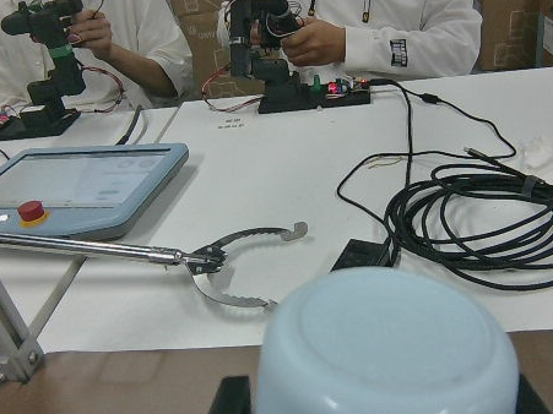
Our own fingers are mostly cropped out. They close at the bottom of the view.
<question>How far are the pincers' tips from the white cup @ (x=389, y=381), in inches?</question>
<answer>2.1</answer>
